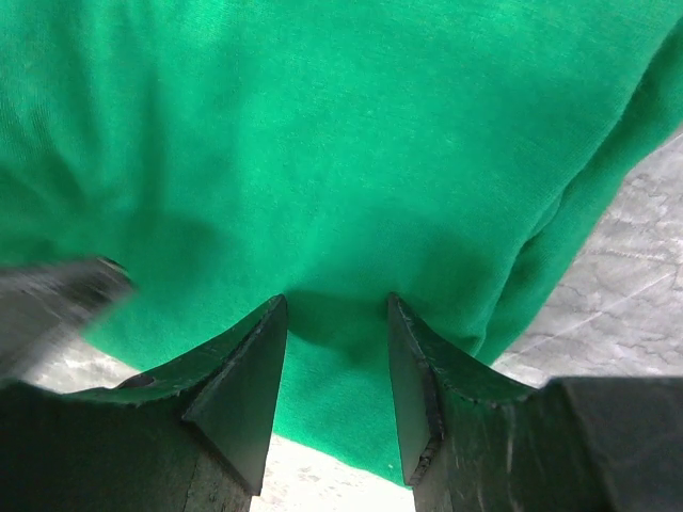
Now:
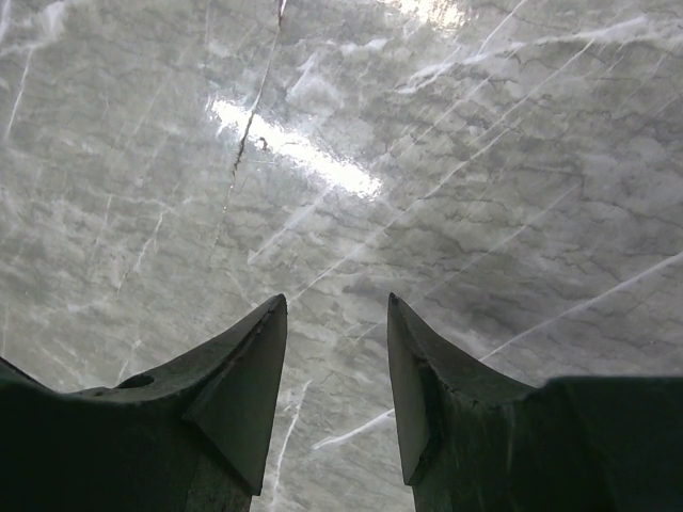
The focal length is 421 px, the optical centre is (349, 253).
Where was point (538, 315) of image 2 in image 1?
hidden
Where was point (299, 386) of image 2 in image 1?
hidden
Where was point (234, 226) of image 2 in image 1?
hidden
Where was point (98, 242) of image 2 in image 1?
hidden
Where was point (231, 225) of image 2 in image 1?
hidden
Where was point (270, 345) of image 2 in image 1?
on the gripper
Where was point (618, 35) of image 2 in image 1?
out of view
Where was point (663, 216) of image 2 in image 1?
out of view
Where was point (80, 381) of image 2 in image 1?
hidden
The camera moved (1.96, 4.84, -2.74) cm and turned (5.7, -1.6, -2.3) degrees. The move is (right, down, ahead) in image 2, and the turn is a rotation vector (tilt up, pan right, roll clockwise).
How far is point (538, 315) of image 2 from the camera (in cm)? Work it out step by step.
In image 1: hidden, so can't triangulate
Depth by eye ≈ 17.5 cm
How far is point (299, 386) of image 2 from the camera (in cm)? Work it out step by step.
In image 1: hidden, so can't triangulate
Depth by eye ≈ 23.3 cm
